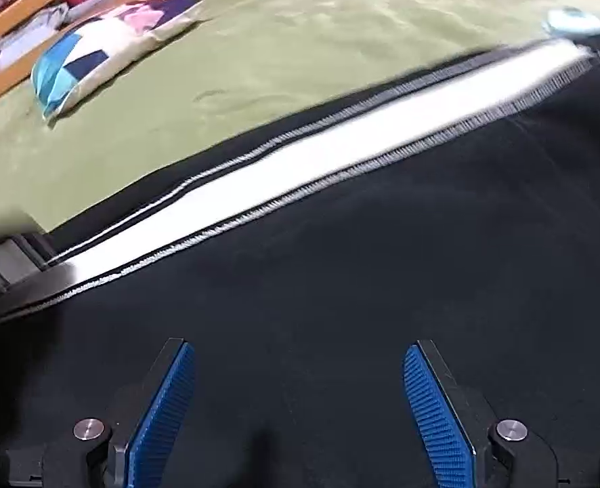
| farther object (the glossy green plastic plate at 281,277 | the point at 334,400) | not found |
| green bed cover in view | true |
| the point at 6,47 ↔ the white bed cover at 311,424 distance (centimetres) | white bed cover not found |
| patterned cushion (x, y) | 109,43 |
